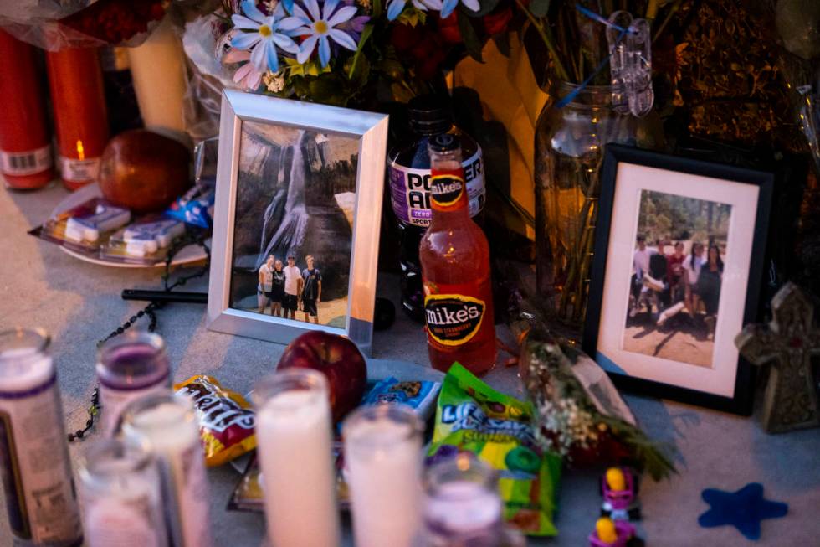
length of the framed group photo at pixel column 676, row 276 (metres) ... 0.2
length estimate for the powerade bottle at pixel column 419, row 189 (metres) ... 0.2
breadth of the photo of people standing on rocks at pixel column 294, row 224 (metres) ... 0.1
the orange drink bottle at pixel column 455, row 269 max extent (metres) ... 0.2
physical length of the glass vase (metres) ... 0.2
